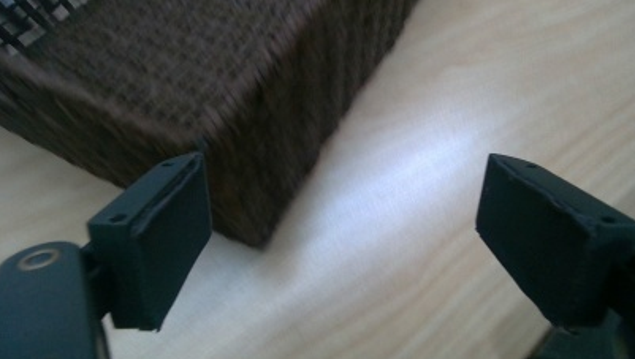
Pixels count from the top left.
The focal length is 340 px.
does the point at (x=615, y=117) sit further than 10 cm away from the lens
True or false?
True.
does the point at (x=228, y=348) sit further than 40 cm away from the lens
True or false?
False.
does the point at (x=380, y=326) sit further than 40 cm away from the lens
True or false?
False.
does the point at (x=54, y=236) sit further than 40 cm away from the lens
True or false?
False.
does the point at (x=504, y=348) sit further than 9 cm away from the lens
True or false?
True.
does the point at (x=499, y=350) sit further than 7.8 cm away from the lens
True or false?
True.
